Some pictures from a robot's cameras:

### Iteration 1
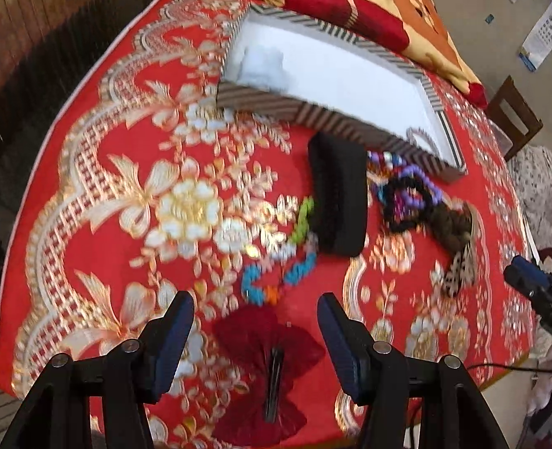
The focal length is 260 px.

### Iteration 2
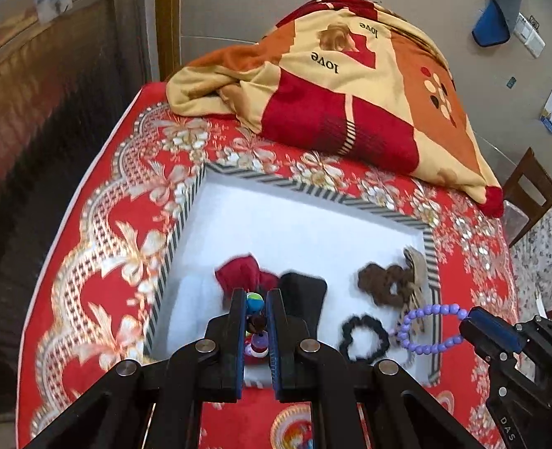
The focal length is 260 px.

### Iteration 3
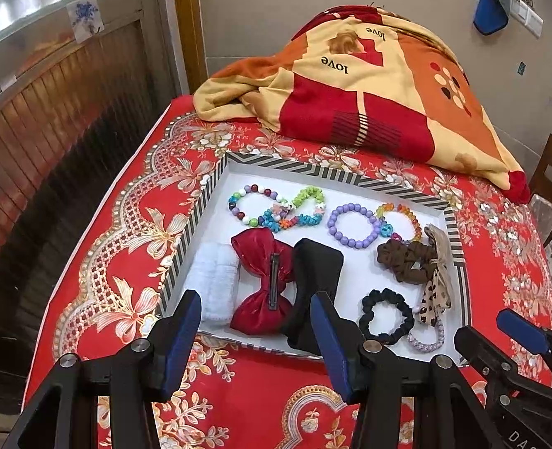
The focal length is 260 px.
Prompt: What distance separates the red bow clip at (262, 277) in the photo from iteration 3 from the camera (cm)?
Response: Close to 24.5 centimeters.

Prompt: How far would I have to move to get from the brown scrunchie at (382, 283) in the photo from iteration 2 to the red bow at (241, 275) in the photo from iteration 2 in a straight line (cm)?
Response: They're about 16.6 centimeters apart.

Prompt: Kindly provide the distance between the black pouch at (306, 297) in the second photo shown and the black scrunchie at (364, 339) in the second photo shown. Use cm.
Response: approx 10.4 centimeters

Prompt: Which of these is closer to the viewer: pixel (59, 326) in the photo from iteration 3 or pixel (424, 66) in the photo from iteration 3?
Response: Pixel (59, 326) in the photo from iteration 3 is closer to the camera.

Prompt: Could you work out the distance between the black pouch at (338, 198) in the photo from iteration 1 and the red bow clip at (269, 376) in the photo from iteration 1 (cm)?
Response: roughly 13.8 centimeters

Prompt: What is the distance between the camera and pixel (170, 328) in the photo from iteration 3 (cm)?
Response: Depth: 8.4 centimeters.

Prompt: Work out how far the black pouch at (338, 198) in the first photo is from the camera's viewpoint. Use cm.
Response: Approximately 19.1 centimeters.

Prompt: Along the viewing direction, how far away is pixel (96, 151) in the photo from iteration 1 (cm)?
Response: I'd say 18.3 centimeters.

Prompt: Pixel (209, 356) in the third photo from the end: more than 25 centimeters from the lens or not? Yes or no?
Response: No.

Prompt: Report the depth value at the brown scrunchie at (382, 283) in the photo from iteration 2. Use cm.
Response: Maybe 27.9 centimeters.

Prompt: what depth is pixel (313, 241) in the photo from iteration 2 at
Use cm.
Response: I'd estimate 31.0 centimeters.

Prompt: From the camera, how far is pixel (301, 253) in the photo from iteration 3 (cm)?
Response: It's roughly 24.6 centimeters from the lens.

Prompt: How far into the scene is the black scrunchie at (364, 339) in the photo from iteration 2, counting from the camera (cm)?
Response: Roughly 26.4 centimeters.

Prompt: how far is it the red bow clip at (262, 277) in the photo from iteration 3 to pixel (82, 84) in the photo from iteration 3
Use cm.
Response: approx 45.1 centimeters

